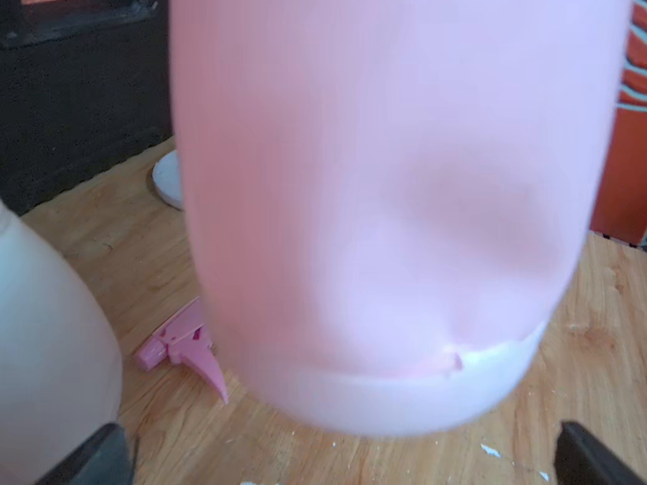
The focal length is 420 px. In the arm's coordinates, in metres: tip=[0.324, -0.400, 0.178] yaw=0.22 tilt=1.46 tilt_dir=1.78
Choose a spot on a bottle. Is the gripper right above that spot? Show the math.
Bottle: pixel (9, 346)
Spot straight below the gripper: below the picture
Error right in the picture ~ -0.132 m
Error up in the picture ~ 0.061 m
Picture right, in the arm's axes = (cos(yaw), sin(yaw)) = (cos(0.22), sin(0.22)) = (0.976, 0.218)
Picture up, in the arm's axes = (-sin(yaw), cos(yaw)) = (-0.218, 0.976)
Move = error right * picture right + error up * picture up = -0.132 * (0.976, 0.218) + 0.061 * (-0.218, 0.976) = (-0.142, 0.031) m
Goal = tip + move = (0.324, -0.400) + (-0.142, 0.031) = (0.182, -0.369) m
Length of the move = sqrt((-0.142)**2 + 0.031**2) = 0.145 m
Lined up (within 0.02 m)? 0.145 >= 0.02, so no
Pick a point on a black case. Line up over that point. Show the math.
Black case: pixel (12, 97)
Spot straight below the gripper: below the picture
Error right in the picture ~ -0.241 m
Error up in the picture ~ 0.243 m
Picture right, in the arm's axes = (cos(yaw), sin(yaw)) = (cos(0.22), sin(0.22)) = (0.976, 0.218)
Picture up, in the arm's axes = (-sin(yaw), cos(yaw)) = (-0.218, 0.976)
Move = error right * picture right + error up * picture up = -0.241 * (0.976, 0.218) + 0.243 * (-0.218, 0.976) = (-0.288, 0.185) m
Goal = tip + move = (0.324, -0.400) + (-0.288, 0.185) = (0.036, -0.215) m
Length of the move = sqrt((-0.288)**2 + 0.185**2) = 0.342 m
Lined up before the move (within 0.02 m)? 0.342 >= 0.02, so no
